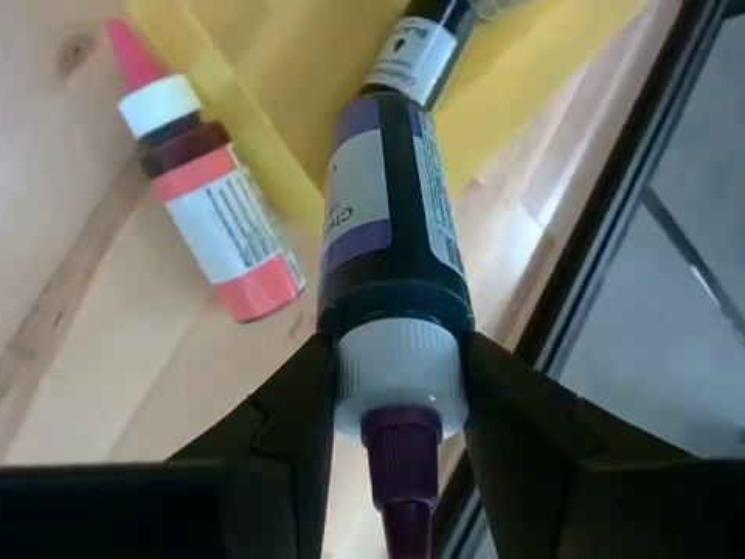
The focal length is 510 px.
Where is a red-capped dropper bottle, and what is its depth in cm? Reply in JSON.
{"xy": [208, 191], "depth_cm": 18.6}
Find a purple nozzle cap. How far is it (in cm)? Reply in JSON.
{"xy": [401, 429], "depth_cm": 8.8}
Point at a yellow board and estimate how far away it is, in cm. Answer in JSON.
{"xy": [273, 56], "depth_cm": 22.5}
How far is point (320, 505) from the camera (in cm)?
8.0
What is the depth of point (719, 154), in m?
2.013
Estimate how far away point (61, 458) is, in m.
0.199
